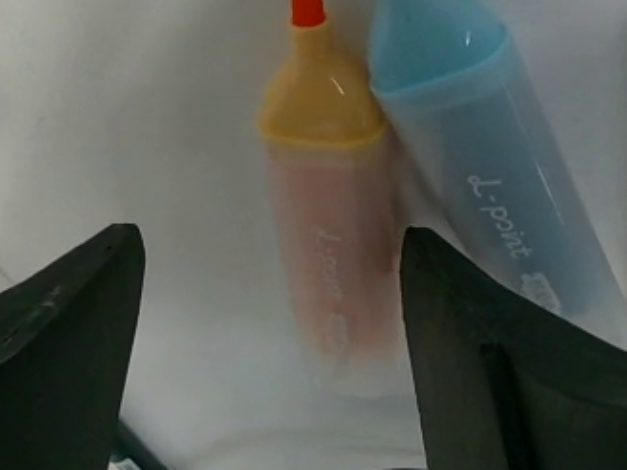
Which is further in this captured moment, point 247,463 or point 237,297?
point 247,463

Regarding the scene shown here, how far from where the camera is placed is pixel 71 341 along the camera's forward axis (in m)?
0.108

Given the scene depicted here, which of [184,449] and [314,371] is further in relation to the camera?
[184,449]

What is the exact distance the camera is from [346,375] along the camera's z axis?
0.579 ft

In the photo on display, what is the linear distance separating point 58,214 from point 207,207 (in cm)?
3.9

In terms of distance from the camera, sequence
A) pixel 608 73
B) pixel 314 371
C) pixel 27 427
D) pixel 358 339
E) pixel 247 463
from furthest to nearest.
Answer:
1. pixel 247 463
2. pixel 314 371
3. pixel 358 339
4. pixel 608 73
5. pixel 27 427

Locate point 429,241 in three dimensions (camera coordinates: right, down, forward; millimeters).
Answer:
(20, 1, 132)

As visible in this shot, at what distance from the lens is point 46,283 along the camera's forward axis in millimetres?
110

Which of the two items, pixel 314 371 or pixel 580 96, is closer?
pixel 580 96

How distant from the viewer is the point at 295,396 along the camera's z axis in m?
0.208

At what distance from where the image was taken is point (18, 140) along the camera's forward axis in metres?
0.159

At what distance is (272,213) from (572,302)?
62mm

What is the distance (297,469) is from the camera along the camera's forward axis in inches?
9.38

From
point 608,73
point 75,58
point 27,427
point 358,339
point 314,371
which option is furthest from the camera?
point 314,371

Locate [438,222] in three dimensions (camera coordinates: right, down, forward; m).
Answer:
(0.024, -0.003, 0.145)

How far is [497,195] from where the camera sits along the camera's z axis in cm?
12.6

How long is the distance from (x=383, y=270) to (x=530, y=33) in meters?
0.056

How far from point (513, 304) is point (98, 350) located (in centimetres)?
6.5

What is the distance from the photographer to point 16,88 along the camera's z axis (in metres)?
0.148

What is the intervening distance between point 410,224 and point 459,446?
0.055m

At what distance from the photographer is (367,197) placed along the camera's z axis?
0.135 m

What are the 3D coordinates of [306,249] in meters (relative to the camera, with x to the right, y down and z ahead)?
(-0.001, 0.003, 0.146)
